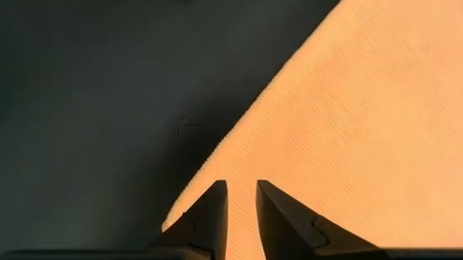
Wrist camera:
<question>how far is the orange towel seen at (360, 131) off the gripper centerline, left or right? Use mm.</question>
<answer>69 mm to the right</answer>
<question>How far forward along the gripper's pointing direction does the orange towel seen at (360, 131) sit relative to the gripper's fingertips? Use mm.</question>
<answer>50 mm</answer>
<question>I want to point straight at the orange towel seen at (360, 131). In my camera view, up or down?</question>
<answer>Up</answer>
